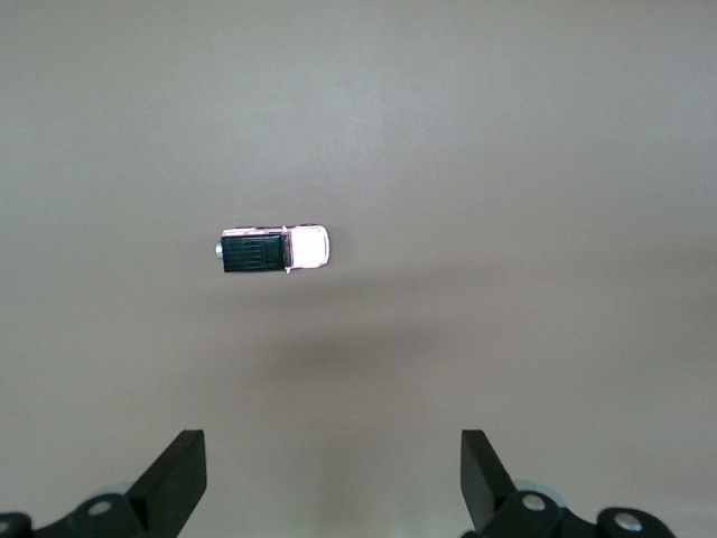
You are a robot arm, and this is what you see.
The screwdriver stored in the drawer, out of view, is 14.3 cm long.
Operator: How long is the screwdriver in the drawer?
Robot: The screwdriver is 14.3 cm long.
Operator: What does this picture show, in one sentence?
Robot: It shows a pale pink and black toy car on a bare grey surface, with the two dark fingers of a gripper at the bottom edge.
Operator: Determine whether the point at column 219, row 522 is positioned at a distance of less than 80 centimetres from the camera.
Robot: Yes.
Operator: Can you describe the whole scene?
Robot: A small toy vehicle with a light pink body and a black roof sits on a plain grey surface, seen from above. Two black gripper fingers reach in from the bottom corners of the view. Nothing else is resting on the surface.
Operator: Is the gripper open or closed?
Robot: The gripper is open, with its two fingers spread apart.
